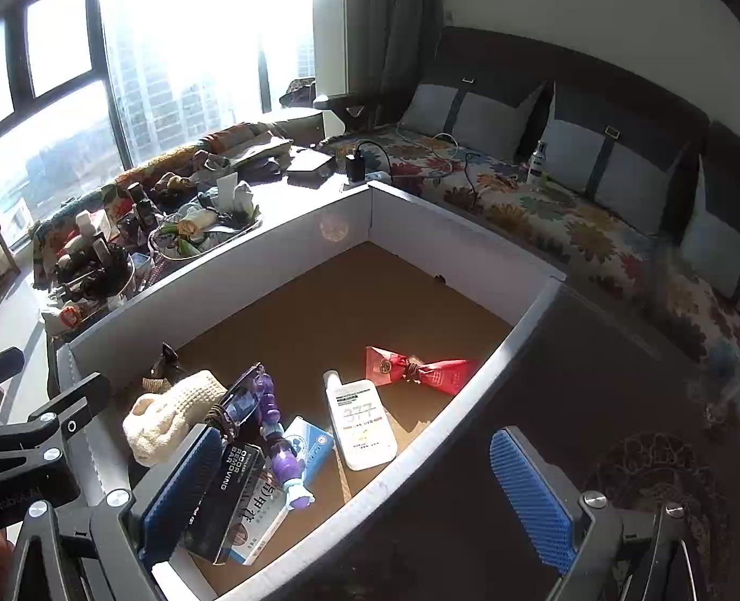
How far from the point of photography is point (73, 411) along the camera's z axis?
0.091 m

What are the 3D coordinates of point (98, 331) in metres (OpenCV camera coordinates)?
(-0.281, 0.024, 0.257)

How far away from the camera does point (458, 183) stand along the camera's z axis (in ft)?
2.993

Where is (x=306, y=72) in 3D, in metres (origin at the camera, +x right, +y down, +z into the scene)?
(-0.612, -2.390, 2.791)

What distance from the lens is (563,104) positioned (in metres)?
0.936

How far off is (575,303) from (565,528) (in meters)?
0.483

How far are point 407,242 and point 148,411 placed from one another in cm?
38.8

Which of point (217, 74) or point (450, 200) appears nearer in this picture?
point (450, 200)

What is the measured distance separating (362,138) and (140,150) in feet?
7.441

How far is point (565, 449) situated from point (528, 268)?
0.206 m

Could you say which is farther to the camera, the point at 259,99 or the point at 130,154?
the point at 259,99

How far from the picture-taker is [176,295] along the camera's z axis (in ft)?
1.054

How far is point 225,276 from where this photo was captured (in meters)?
0.363

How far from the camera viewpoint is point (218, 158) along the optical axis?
934 mm

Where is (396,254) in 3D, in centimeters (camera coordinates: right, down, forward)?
(4.0, -7.1, 50.0)

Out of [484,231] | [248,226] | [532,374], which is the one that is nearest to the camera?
[532,374]

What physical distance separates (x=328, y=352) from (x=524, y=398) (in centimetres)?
22.8

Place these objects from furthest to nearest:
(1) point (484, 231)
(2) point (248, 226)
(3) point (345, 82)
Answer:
(3) point (345, 82) → (2) point (248, 226) → (1) point (484, 231)

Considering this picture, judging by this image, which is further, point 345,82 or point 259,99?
point 259,99

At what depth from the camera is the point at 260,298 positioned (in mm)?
424

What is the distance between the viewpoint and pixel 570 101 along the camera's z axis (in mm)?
915

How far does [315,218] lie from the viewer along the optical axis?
1.391 feet

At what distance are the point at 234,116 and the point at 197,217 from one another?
9.229 ft
